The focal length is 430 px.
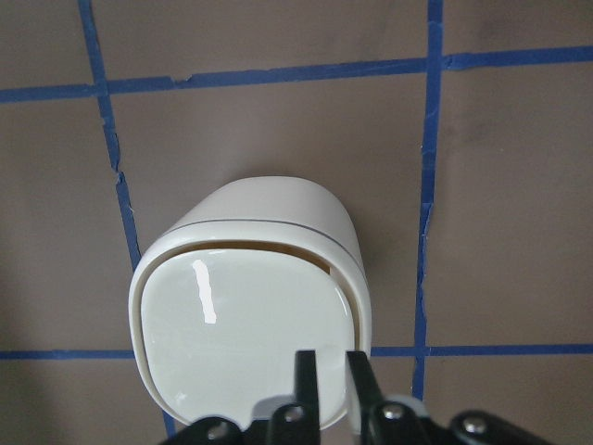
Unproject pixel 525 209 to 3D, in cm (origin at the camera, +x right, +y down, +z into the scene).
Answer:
(17.2, -0.7, 33.0)

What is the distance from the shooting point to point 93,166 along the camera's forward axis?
33.8 cm

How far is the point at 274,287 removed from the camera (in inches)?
8.35

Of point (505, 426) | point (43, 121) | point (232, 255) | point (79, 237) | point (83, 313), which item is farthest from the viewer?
point (83, 313)

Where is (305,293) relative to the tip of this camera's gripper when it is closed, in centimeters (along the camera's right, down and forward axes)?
(-0.9, -2.3, 5.3)

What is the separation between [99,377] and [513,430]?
41.1 centimetres

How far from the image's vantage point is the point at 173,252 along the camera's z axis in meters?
0.213

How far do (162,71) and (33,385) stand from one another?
13.35 inches

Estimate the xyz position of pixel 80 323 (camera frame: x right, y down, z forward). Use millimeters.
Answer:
(-204, 95, 393)

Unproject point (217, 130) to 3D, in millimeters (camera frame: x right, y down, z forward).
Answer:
(-64, -68, 324)

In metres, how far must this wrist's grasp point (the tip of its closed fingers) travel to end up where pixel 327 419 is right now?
0.093

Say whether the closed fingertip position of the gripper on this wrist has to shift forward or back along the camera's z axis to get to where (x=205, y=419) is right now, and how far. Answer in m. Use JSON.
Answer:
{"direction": "back", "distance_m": 0.052}

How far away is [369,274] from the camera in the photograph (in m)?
0.357

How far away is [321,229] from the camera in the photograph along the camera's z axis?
232 mm

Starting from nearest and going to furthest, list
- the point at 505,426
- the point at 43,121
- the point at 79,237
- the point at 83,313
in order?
1. the point at 505,426
2. the point at 43,121
3. the point at 79,237
4. the point at 83,313

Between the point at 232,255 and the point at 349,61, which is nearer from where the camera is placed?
the point at 232,255

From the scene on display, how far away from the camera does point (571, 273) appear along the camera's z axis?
0.345 metres

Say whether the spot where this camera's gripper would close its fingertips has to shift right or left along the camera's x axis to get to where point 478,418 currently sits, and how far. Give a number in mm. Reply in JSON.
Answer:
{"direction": "right", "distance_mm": 33}

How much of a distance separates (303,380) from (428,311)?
0.841 ft

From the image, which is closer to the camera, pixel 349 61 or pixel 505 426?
pixel 505 426

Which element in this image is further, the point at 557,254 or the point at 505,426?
the point at 557,254

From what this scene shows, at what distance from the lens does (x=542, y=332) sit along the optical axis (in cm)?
36.5

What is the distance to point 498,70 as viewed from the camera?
0.296 meters

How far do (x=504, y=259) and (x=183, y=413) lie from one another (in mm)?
263

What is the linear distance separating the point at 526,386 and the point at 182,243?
34.4cm

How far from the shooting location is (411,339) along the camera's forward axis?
376 mm

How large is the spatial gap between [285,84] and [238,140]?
55mm
